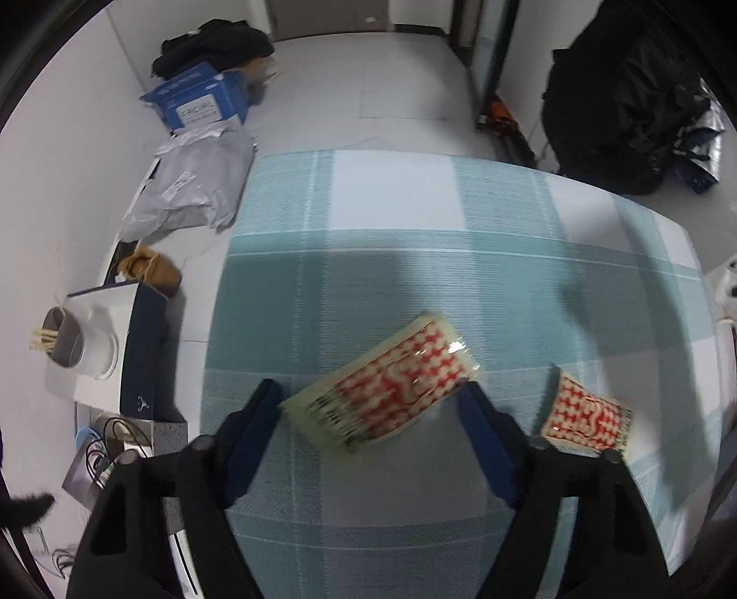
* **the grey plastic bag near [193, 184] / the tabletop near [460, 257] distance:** 67 centimetres.
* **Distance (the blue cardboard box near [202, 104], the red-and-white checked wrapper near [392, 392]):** 106 centimetres.
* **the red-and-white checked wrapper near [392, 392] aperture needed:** 3 centimetres.
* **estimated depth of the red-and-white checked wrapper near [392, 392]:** 11 centimetres.
